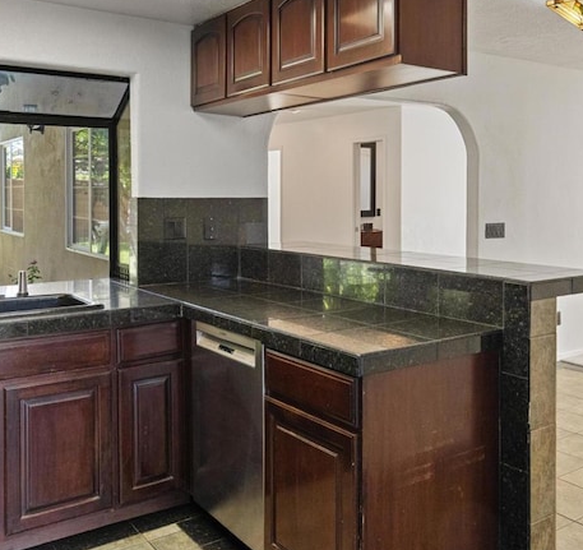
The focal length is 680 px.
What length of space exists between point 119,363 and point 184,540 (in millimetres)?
732

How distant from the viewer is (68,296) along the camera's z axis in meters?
2.96

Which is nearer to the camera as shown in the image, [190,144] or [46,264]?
[190,144]

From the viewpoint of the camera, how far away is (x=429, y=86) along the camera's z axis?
4287mm

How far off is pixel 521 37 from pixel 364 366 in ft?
9.98

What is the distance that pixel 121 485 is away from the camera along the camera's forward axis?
2694 millimetres

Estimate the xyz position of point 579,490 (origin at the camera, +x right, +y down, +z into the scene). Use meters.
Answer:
(1.29, 0.96, 3.14)

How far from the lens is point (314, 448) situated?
2.11 meters

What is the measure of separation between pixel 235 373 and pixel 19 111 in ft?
5.53

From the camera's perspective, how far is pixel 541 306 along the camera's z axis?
216cm

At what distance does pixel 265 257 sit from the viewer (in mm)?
3337

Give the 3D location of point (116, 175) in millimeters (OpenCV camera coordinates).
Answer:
(-937, -533, 3560)

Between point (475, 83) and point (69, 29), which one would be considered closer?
point (69, 29)

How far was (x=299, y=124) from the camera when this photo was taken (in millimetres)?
7386

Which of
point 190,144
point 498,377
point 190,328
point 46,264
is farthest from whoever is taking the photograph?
point 46,264

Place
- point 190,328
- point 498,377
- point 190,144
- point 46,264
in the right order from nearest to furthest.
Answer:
point 498,377 < point 190,328 < point 190,144 < point 46,264

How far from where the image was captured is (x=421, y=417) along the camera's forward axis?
2066mm

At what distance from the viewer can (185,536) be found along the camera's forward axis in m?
2.69

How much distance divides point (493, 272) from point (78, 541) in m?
1.86

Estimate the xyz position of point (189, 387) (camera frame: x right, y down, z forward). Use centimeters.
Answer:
(-43, 47, 284)

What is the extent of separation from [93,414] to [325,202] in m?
4.99

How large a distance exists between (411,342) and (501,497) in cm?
66

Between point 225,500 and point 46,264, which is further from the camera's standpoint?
point 46,264
